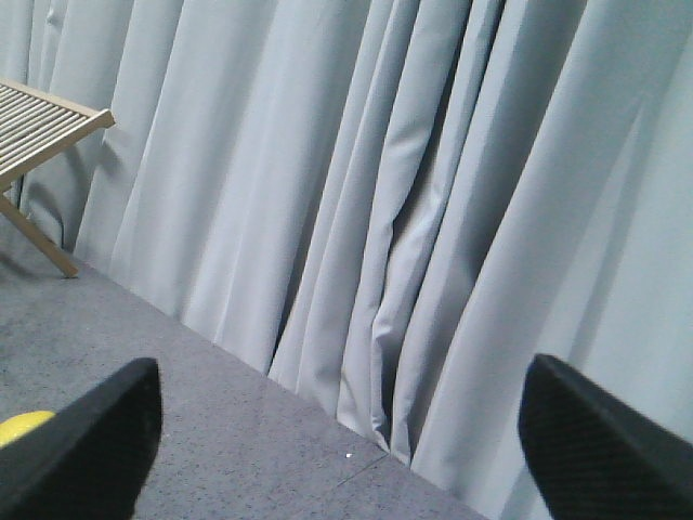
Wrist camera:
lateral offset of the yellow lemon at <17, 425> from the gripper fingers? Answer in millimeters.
It comes to 223 millimeters left.
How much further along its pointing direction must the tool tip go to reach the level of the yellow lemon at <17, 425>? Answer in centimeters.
20.2 centimeters or so.
